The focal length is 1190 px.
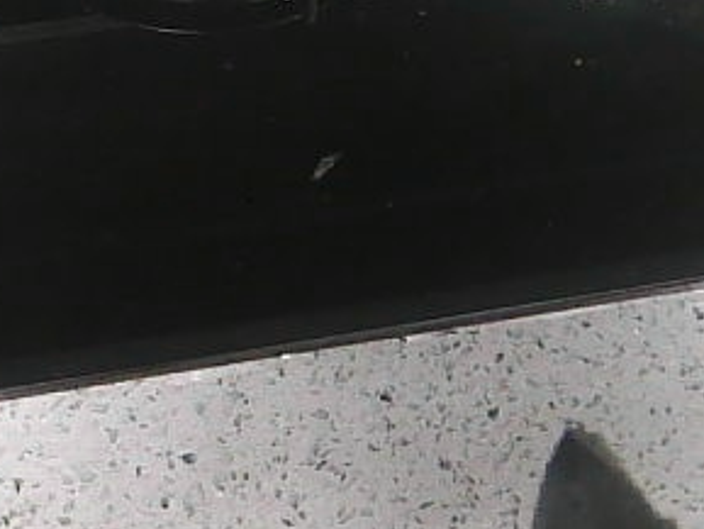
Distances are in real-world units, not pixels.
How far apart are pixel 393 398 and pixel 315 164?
6.3cm

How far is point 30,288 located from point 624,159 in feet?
0.493

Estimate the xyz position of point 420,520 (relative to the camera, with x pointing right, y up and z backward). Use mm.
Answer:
(15, -57, -266)

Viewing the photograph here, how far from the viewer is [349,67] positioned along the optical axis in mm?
314

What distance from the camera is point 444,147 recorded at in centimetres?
30.5

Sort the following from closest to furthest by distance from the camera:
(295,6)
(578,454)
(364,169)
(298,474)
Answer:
1. (578,454)
2. (298,474)
3. (364,169)
4. (295,6)

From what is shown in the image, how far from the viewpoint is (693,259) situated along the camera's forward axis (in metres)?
0.296

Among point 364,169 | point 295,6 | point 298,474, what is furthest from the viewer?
point 295,6

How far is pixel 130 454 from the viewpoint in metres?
0.265

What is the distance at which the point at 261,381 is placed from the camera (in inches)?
10.89

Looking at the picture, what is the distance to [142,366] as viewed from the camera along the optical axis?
0.893 feet

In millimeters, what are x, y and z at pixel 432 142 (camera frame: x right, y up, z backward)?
(20, 31, -306)

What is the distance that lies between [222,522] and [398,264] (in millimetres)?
75

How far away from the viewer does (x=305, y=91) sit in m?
0.309

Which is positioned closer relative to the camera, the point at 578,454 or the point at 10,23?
the point at 578,454

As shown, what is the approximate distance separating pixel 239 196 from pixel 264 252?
17 millimetres

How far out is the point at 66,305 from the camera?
0.908 ft

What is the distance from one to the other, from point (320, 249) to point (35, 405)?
7.7cm

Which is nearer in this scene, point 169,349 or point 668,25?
point 169,349

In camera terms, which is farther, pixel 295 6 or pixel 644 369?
pixel 295 6

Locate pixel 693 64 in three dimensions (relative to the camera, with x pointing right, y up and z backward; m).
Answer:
(0.088, 0.052, -0.323)

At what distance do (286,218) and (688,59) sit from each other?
115 mm

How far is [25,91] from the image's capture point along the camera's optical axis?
302 millimetres
